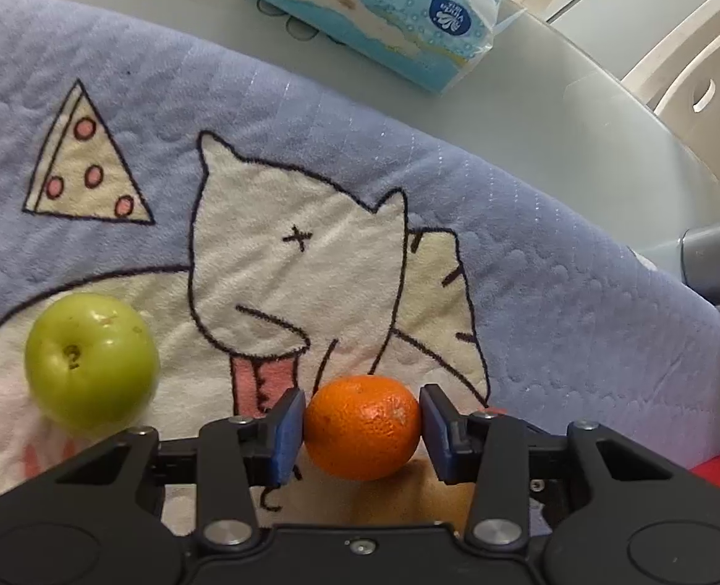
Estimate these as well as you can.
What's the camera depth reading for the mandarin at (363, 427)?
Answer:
Close to 13.2 centimeters.
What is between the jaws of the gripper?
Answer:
An orange citrus fruit
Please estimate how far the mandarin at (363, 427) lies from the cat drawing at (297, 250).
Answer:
I'd say 7.7 centimeters.
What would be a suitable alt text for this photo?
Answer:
A black gripper holds an orange fruit near a green fruit on a cartoon-printed cloth.
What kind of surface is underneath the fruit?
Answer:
The fruit is above a quilted, bluish-purple cloth printed with cartoon drawings.
